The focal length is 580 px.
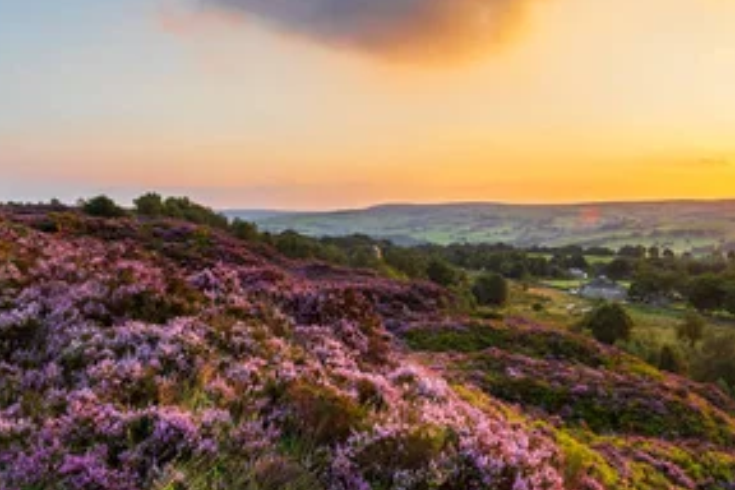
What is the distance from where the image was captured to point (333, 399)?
7051 mm

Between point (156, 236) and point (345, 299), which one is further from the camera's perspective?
point (156, 236)

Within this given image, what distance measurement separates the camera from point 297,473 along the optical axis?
5.73 metres

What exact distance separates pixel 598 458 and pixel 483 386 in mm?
5517

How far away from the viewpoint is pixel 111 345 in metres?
8.50

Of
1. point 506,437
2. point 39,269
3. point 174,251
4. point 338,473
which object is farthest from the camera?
point 174,251

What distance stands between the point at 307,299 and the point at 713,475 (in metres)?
11.0

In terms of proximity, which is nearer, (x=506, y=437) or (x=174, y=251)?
(x=506, y=437)

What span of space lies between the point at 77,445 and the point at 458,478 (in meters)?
3.63

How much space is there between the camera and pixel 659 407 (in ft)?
57.7

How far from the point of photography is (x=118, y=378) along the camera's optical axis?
7394mm

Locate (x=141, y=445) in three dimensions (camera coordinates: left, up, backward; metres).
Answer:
(2.00, -1.90, -5.99)

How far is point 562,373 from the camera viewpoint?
19.1 meters

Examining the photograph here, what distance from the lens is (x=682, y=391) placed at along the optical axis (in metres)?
20.6

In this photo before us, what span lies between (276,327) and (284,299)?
2.28 metres

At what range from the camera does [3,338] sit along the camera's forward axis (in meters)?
9.25

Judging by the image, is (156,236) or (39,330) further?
(156,236)

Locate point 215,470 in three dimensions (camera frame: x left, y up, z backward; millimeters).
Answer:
(1269, -2067, -5646)

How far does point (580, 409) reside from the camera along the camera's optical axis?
16607 mm

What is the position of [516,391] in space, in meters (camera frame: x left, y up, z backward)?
(-4.78, -4.58, -17.20)

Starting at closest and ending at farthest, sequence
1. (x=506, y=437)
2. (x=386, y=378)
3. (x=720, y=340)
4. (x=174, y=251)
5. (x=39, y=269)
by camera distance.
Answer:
1. (x=506, y=437)
2. (x=386, y=378)
3. (x=39, y=269)
4. (x=174, y=251)
5. (x=720, y=340)

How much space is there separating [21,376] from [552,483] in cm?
644

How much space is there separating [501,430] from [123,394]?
4.90 meters
